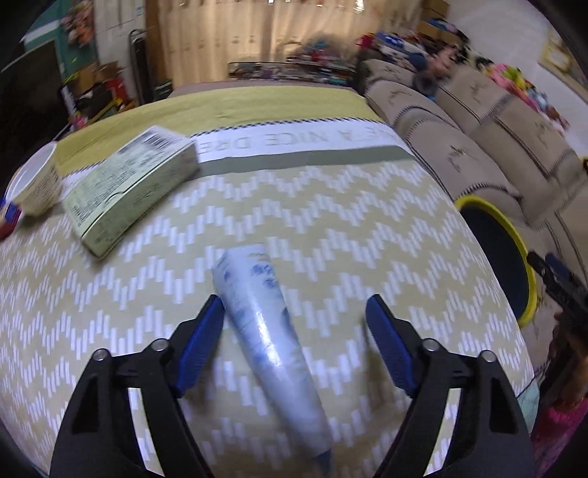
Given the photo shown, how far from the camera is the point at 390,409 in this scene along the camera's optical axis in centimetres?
9.2

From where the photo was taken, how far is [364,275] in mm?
136

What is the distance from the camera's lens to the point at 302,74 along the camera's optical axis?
1.79 meters

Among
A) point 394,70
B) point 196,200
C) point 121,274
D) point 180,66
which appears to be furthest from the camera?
point 180,66

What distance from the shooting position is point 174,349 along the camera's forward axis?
0.07 meters

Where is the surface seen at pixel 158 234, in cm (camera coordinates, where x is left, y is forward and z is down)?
(9.1, 13.5, -0.6)

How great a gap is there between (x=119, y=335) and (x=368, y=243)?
6.76 inches

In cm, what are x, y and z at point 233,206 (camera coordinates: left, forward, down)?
(4.1, 15.4, -2.5)

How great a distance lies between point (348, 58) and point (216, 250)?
2.72 m

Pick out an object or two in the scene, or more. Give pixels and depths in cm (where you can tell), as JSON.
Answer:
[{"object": "zigzag tablecloth", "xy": [331, 221], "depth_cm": 15.7}, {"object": "bin", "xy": [499, 257]}, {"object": "pale green box", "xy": [129, 188], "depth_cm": 11.8}, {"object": "white bowl", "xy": [35, 188]}]

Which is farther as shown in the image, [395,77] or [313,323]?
[395,77]

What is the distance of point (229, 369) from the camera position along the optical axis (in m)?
0.10

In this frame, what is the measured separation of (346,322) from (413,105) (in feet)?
5.07

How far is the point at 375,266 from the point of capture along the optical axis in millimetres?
140

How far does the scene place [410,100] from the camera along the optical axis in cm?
113.8

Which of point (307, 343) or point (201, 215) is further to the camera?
point (201, 215)

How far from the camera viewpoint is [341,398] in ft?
0.31

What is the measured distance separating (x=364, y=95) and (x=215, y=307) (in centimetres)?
215.6
